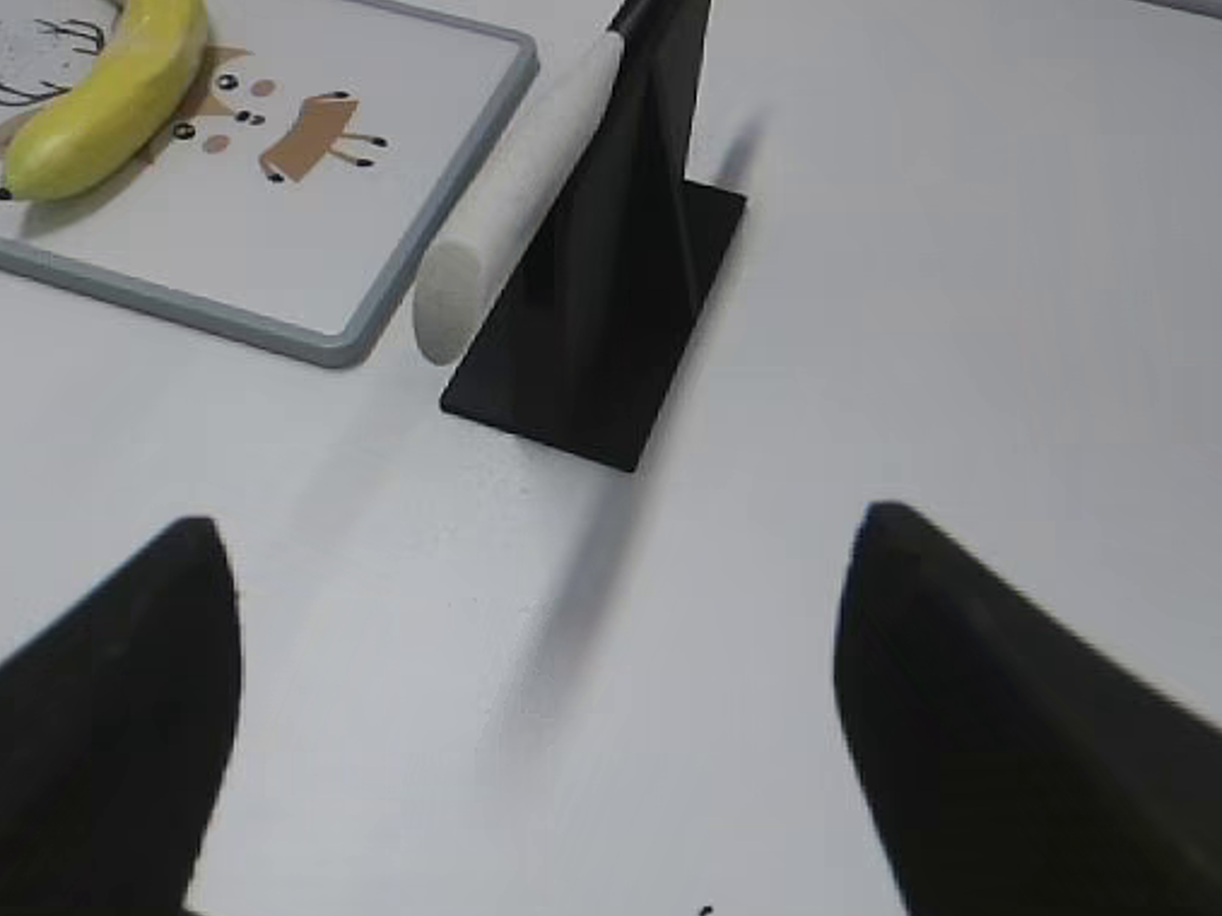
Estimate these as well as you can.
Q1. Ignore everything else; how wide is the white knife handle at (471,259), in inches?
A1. 0.8 inches

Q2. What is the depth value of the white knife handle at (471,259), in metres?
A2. 0.284 metres

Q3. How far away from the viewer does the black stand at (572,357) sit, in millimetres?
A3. 408 millimetres

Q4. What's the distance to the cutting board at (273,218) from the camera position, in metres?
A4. 0.495 metres

